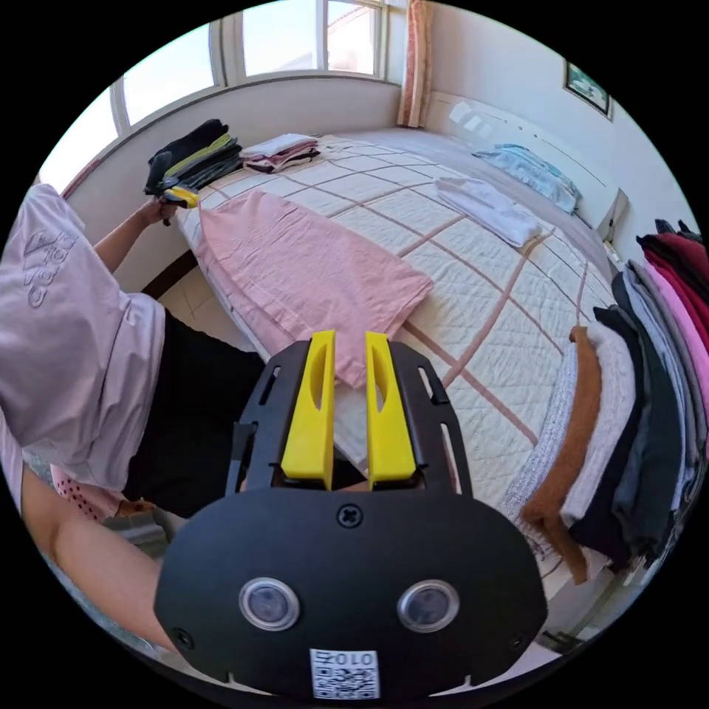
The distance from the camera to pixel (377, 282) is 24.3cm.
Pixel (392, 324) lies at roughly 22.1cm from the camera.
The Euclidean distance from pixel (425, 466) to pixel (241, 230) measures 46.6cm.
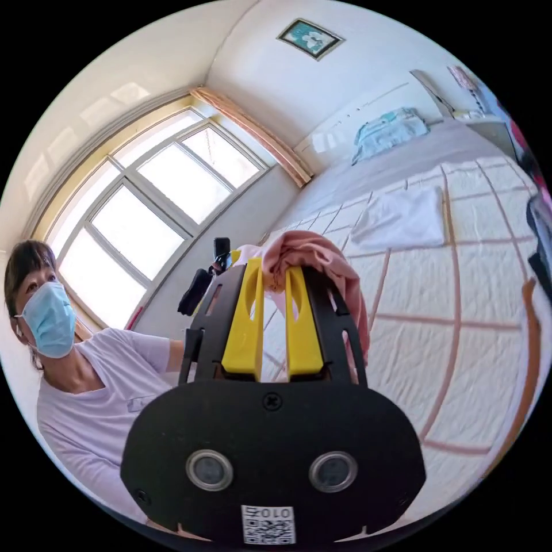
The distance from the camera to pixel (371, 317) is 26.3cm.
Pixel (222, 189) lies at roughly 150.7cm from the camera.
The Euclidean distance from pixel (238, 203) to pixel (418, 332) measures 158.9cm.
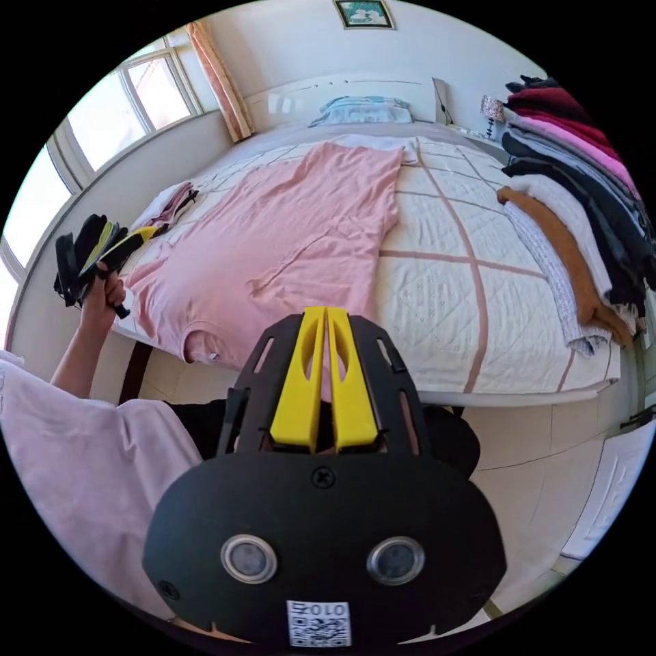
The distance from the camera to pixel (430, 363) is 18.8cm.
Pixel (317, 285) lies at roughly 21.1cm from the camera.
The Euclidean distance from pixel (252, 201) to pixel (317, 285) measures 31.4cm.
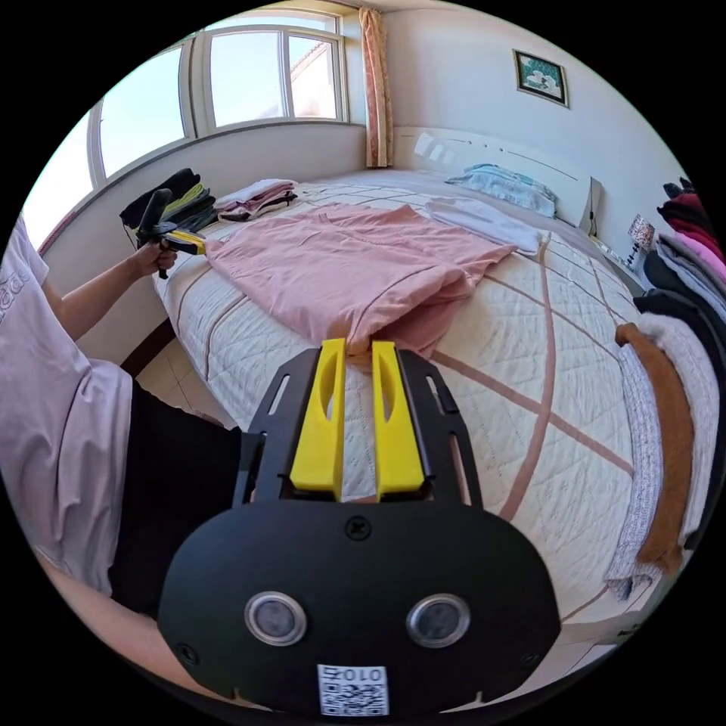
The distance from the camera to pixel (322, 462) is 6.4cm.
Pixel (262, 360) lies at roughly 18.0cm from the camera.
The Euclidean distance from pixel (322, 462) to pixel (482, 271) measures 29.1cm.
